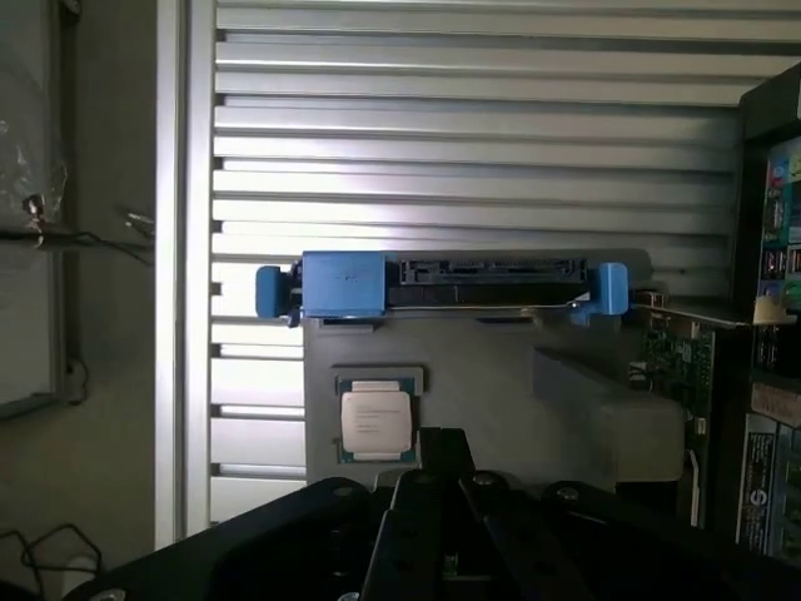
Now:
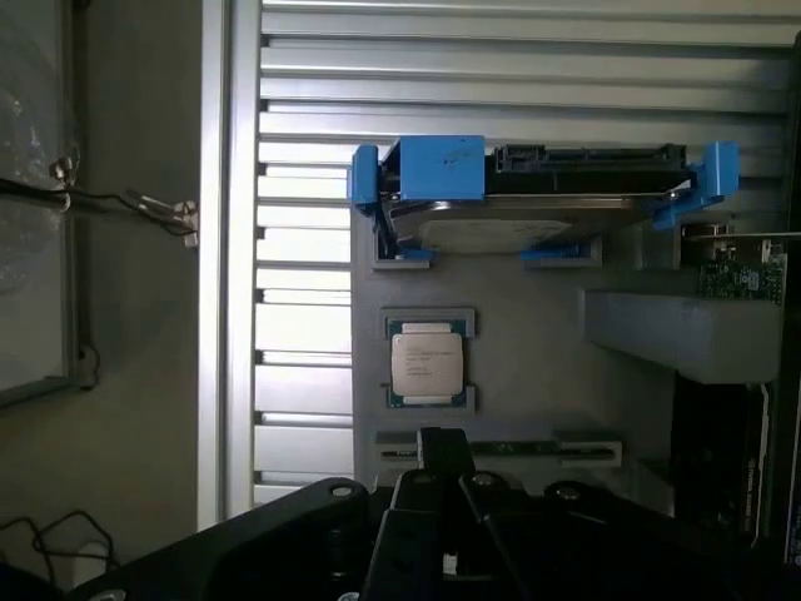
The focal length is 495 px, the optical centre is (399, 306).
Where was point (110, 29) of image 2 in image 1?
[98, 46]
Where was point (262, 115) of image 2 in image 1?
[216, 173]
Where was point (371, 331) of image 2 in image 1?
[322, 387]
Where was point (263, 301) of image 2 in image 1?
[219, 354]
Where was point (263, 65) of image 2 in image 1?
[217, 124]
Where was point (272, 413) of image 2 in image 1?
[228, 464]
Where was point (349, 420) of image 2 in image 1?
[303, 471]
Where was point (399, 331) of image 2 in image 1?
[349, 389]
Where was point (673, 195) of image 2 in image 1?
[575, 305]
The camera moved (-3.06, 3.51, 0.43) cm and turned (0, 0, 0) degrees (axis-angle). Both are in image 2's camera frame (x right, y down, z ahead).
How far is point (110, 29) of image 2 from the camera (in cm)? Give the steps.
Match in image 1: (98, 46)
Lens distortion: small
Corrected for the turn = (98, 46) rotated by (0, 0, 0) degrees = (98, 46)
Parallax in y = 46 - 29 = 17 px
Pixels from centre = 46 - 306 = -260 px
Depth = (focal length * move down - pixels from centre * move ahead) / parallax = (495 * 3.51 - (-260) * 0.43) / 17 = (1737.45 - (-111.8)) / 17 = 1849.25 / 17 = 108.8 cm
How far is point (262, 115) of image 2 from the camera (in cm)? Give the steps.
Match in image 1: (216, 173)
Lens distortion: small
Corrected for the turn = (216, 173) rotated by (0, 0, 0) degrees = (216, 173)
Parallax in y = 173 - 115 = 58 px
Pixels from centre = 173 - 306 = -133 px
Depth = (focal length * move down - pixels from centre * move ahead) / parallax = (495 * 3.51 - (-133) * 0.43) / 58 = (1737.45 - (-57.19)) / 58 = 1794.64 / 58 = 30.9 cm
